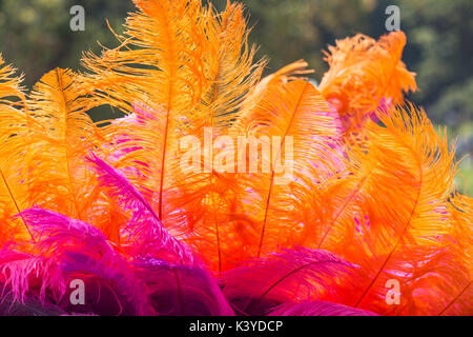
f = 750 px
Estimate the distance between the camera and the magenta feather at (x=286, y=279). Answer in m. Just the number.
1.31
